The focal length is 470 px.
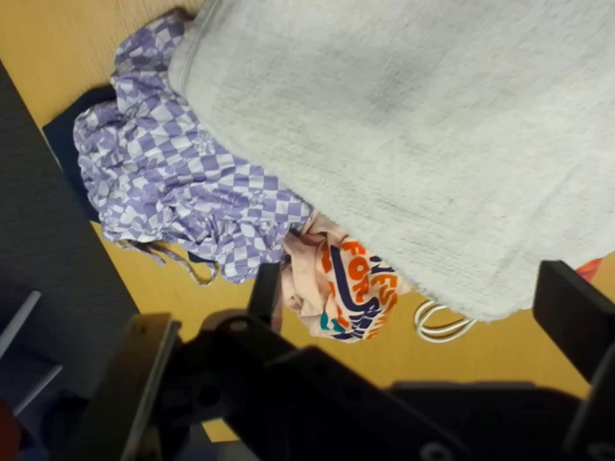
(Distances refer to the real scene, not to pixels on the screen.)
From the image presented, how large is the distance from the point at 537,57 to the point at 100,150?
15.58 inches

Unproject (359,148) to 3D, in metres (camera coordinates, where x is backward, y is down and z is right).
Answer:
(-0.360, -0.063, 0.040)

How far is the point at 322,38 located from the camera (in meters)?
0.315

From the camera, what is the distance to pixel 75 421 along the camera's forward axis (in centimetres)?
215.6

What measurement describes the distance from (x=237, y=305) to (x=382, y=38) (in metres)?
0.472

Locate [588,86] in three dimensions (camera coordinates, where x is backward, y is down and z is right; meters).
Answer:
(-0.311, -0.098, 0.190)

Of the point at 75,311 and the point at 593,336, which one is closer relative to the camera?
the point at 593,336

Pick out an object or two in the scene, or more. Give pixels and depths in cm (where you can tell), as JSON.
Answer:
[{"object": "peach printed cloth", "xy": [331, 282], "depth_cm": 55.0}, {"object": "purple checkered cloth", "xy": [179, 167], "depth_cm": 44.7}, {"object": "towel", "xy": [461, 140], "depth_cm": 35.1}, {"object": "looped white cord", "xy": [442, 332]}]

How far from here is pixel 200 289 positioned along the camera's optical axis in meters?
0.675

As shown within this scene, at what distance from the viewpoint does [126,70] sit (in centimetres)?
46.4

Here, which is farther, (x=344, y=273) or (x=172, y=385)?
(x=344, y=273)

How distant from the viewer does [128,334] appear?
0.109m

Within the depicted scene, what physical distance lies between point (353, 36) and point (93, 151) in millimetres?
311

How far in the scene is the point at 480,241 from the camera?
1.313 ft

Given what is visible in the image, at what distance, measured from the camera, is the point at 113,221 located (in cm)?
50.2

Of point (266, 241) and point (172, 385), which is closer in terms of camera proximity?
point (172, 385)

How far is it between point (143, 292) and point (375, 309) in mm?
338

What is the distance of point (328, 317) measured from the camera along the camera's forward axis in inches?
22.85
